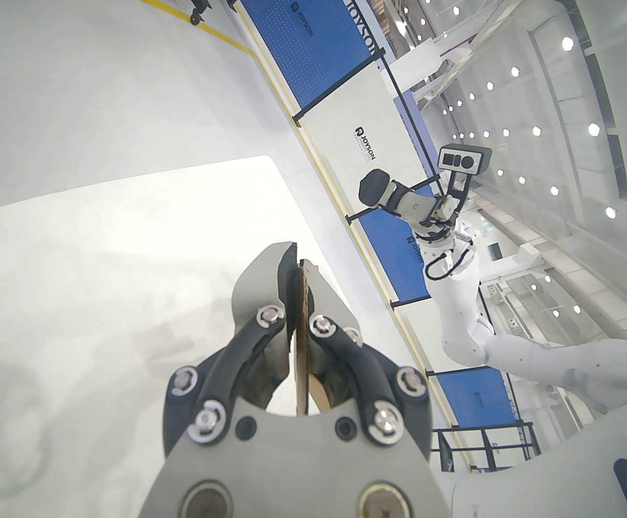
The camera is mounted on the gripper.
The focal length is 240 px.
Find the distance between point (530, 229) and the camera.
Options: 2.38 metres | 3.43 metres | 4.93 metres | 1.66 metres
4.93 metres
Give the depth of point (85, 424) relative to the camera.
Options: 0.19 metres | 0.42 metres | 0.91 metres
0.19 metres
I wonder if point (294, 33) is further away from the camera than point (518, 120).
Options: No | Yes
No
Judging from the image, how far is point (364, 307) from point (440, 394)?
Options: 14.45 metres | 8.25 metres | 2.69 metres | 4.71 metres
2.69 metres
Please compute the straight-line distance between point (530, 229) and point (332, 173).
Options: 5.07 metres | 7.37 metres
5.07 metres
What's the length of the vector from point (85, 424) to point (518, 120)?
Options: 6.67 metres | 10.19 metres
6.67 metres
